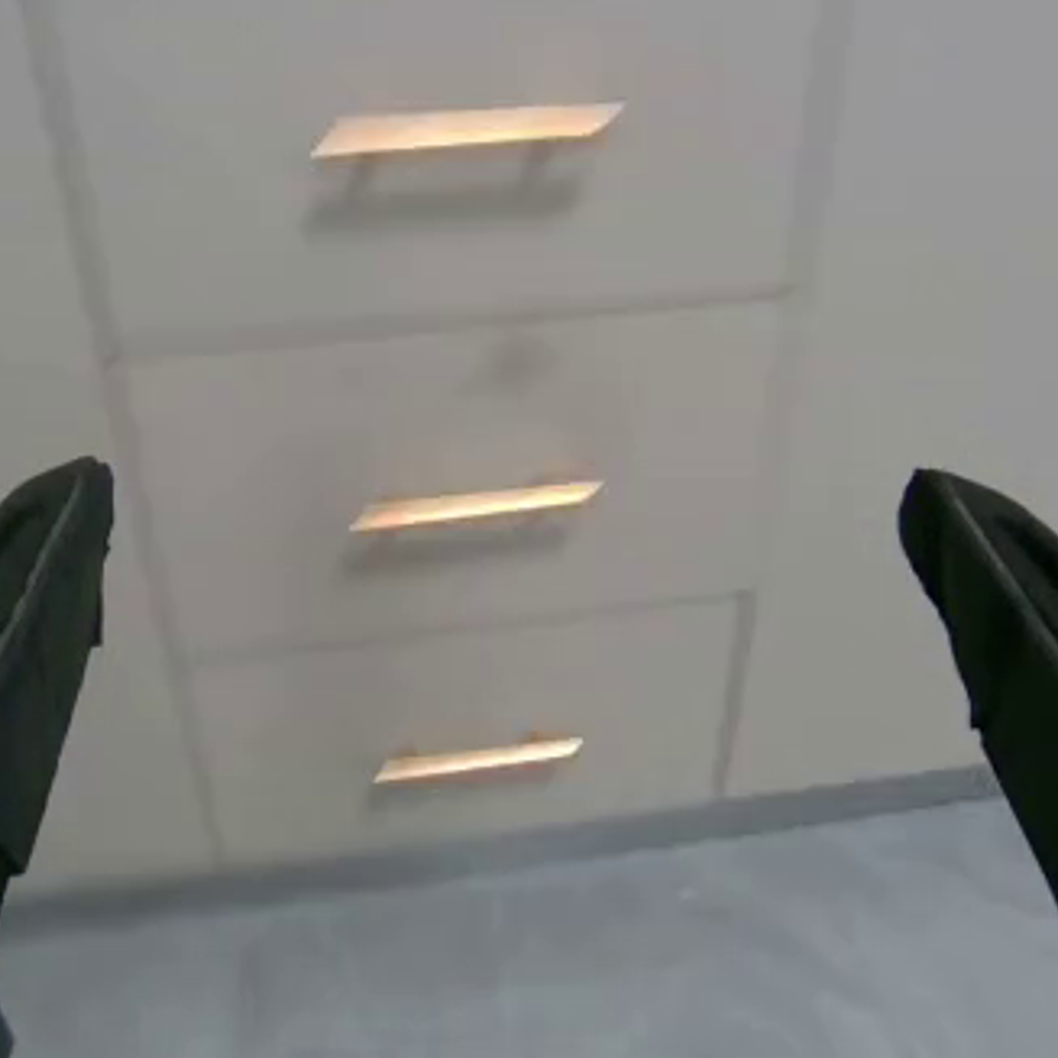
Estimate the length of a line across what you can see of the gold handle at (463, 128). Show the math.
Physical span ≈ 15.7 cm
Opposite edges: (320, 139), (614, 118)
Span in pixels = √((614 - 320)² + (139 - 118)²) = 295 px
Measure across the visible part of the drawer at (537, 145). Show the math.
Physical span ≈ 38.7 cm
Opposite edges: (86, 149), (798, 144)
Span in pixels = √((798 - 86)² + (149 - 144)²) = 712 px
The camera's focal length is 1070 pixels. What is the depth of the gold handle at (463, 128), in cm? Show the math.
Depth = focal length · physical span / span in pixels = 1070 · 15.7 / 295 = 56.9 cm
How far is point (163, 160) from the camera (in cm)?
54.8
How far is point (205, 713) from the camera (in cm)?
74.2
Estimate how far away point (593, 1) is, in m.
0.54
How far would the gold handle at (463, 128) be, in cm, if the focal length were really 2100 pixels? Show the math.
Depth = focal length · physical span / span in pixels = 2100 · 15.7 / 295 = 111.8 cm
